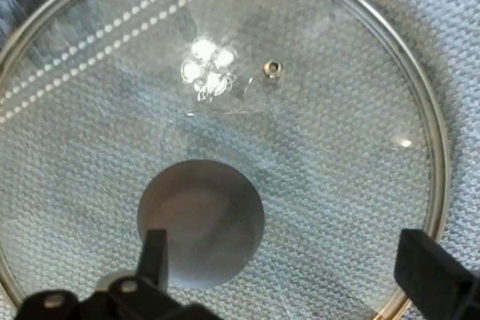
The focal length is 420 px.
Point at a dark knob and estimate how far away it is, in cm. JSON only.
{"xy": [211, 222], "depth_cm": 19.2}
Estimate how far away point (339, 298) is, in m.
0.26
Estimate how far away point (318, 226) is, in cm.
24.4
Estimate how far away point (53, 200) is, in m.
0.24
